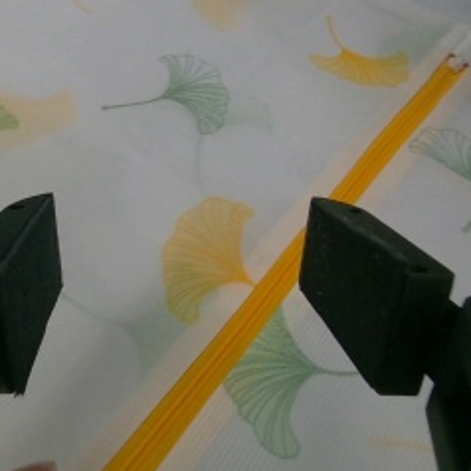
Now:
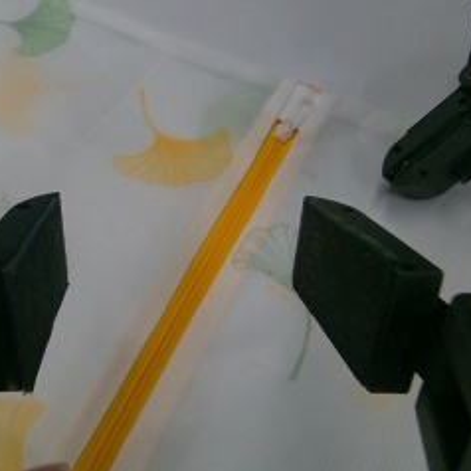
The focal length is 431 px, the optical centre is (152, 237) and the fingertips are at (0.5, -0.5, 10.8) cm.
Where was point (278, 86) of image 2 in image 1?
[452, 30]
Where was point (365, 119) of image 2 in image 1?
out of view
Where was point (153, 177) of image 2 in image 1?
[343, 74]
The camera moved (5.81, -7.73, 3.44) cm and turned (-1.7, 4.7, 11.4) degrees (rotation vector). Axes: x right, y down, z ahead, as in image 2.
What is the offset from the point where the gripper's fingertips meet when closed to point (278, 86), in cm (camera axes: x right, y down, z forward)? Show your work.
In image 1: (452, 30)
Lens distortion: small
Without the rotation = (452, 30) rotated by (1.7, -4.7, -11.4) degrees = (361, -26)
Disparity in y = -26 − 86 = -112 px
Pixels from centre = -26 − 237 = -263 px
Depth = (focal length × move down − pixels from centre × move ahead) / disparity = (431 × (-7.73) − (-263) × 3.44) / (-112) = (-3331.63 − (-904.72)) / (-112) = -2426.91 / (-112) = 21.7 cm
Right of the camera = (x − centre x) × depth / focal length = (278 − 152) × 21.7 / 431 = 6.3 cm
Down from the camera = (y − centre y) × depth / focal length = (86 − 237) × 21.7 / 431 = -7.6 cm
Offset = (right, down, depth) − fingertips = (6.3, -7.6, 21.7) − (0.5, -0.5, 10.8) = (5.8, -7.1, 10.9) cm
Between the fingers? no
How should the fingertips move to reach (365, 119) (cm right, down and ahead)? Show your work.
In image 1: out of view, so can't triangulate
Depth ≈ 20.4 cm
Right of the camera = (x − centre x) × depth / focal length = (365 − 152) × 20.4 / 431 = 10.1 cm
Down from the camera = (y − centre y) × depth / focal length = (119 − 237) × 20.4 / 431 = -5.6 cm
Offset = (right, down, depth) − fingertips = (10.1, -5.6, 20.4) − (0.5, -0.5, 10.8) = (9.6, -5.1, 9.6) cm
Between the fingers? no
